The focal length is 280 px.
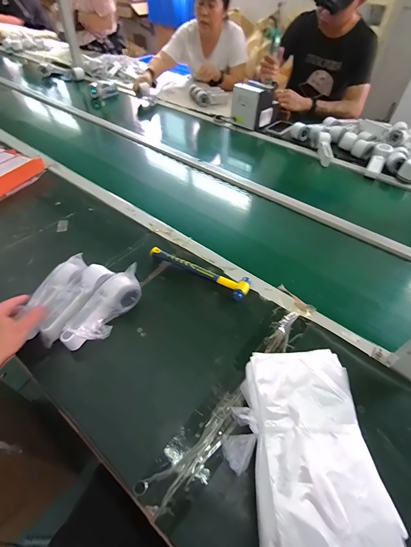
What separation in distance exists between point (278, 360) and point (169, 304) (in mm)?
261

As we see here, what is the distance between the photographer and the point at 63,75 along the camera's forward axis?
162.5 centimetres

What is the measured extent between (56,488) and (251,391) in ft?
2.95

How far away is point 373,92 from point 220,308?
2.47 m

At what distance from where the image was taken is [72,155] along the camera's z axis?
1.26 m

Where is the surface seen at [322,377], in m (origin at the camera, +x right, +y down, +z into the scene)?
(0.178, 0.159, 0.426)

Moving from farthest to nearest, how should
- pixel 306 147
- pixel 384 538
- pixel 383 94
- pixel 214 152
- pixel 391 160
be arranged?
pixel 383 94 → pixel 214 152 → pixel 306 147 → pixel 391 160 → pixel 384 538

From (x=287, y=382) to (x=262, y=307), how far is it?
0.19 metres

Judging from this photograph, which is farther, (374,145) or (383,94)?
(383,94)

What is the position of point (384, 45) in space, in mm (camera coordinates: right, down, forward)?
(1229, -1567, 1916)

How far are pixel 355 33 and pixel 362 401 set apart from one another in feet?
4.77

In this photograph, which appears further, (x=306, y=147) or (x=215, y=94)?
(x=215, y=94)

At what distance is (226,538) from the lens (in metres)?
0.34

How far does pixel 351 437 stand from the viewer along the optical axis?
37.6cm

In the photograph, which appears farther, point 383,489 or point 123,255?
point 123,255

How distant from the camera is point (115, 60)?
1.63 metres

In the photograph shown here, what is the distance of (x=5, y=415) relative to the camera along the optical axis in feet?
2.75

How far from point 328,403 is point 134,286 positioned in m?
0.39

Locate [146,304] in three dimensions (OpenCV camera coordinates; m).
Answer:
(-0.125, 0.067, 0.597)

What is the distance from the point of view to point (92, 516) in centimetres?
52.7

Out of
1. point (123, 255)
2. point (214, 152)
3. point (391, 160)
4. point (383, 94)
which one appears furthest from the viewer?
point (383, 94)

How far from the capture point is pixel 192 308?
1.927ft

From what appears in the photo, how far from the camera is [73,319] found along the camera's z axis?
49.3cm
